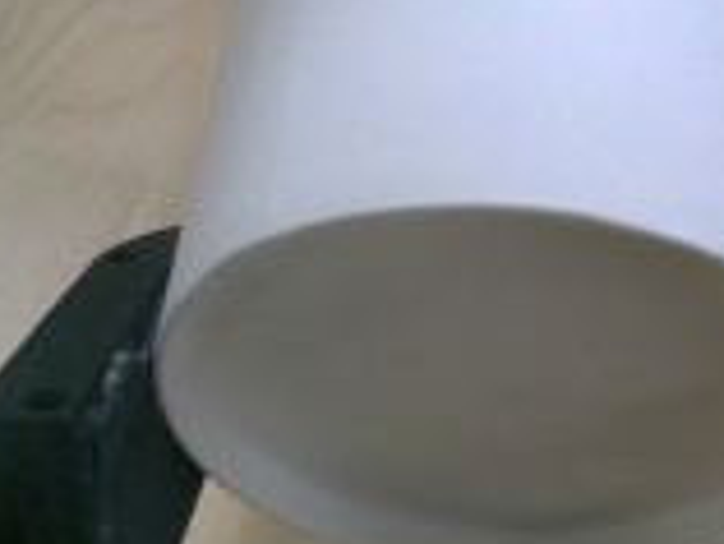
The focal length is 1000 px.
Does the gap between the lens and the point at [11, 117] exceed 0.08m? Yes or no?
yes
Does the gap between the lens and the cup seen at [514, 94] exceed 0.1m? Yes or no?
no
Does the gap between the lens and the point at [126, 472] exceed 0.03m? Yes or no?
yes
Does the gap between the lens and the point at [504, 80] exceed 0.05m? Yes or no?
yes
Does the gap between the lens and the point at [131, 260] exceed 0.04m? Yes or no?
yes
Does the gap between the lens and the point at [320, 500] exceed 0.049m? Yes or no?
yes
